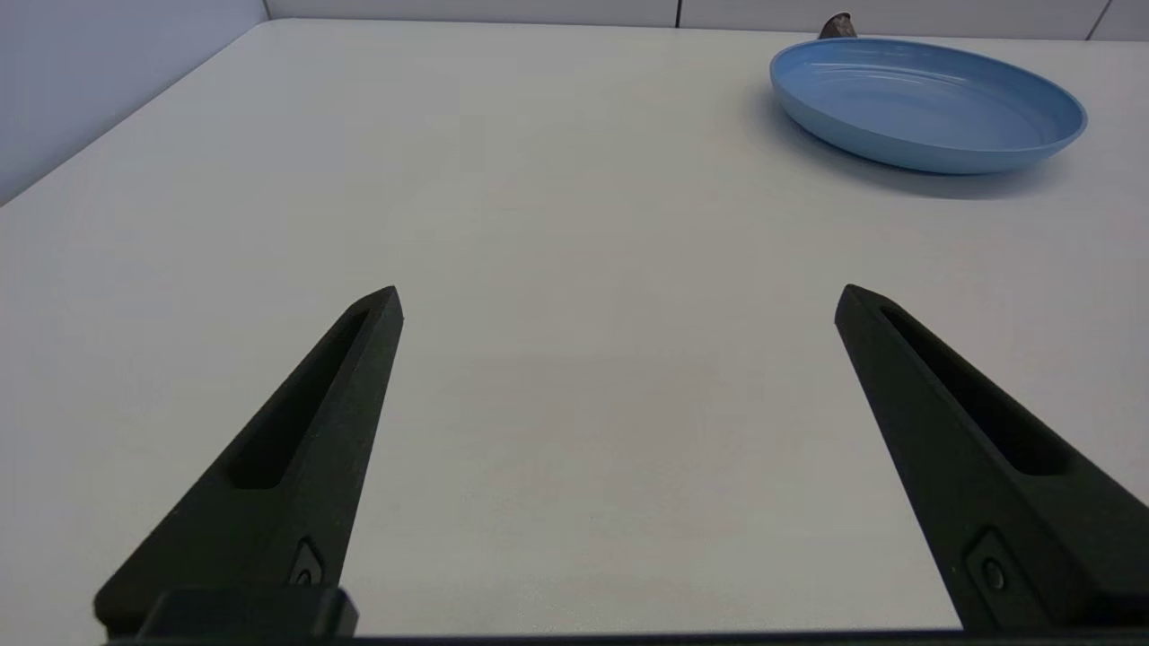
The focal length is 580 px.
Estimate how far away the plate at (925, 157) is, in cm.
36.0
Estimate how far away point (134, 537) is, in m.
0.171
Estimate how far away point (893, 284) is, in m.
0.270
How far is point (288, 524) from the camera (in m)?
0.069
